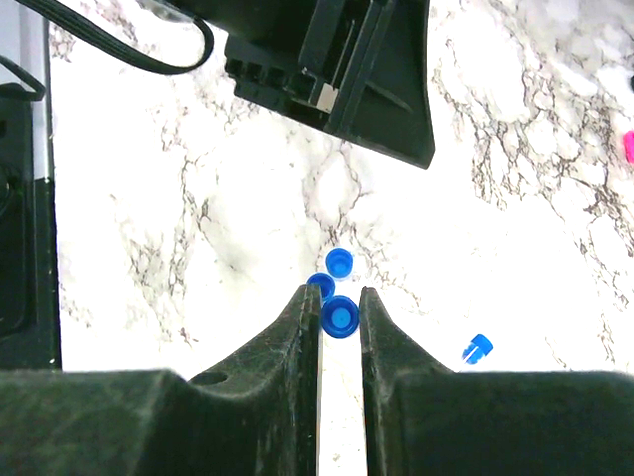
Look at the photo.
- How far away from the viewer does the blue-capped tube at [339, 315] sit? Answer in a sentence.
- I'd estimate 13.4 cm.
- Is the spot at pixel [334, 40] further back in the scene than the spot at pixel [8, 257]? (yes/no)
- No
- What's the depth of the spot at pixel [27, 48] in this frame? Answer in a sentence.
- It's roughly 37.9 cm from the lens.
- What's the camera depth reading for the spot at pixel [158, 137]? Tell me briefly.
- Approximately 33.6 cm.
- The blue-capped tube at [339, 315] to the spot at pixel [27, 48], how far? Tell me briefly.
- 39.3 cm or so.
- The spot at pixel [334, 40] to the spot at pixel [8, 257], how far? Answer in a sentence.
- The distance is about 26.6 cm.
